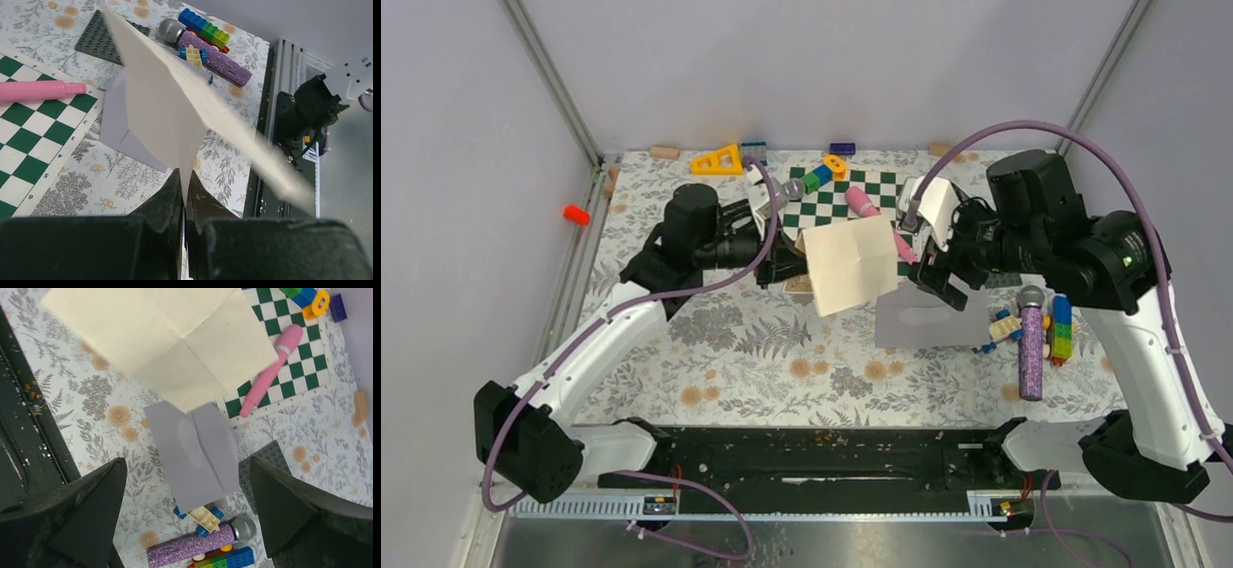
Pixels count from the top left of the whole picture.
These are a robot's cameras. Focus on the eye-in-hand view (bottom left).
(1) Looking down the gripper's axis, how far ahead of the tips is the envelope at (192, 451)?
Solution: 0.209 m.
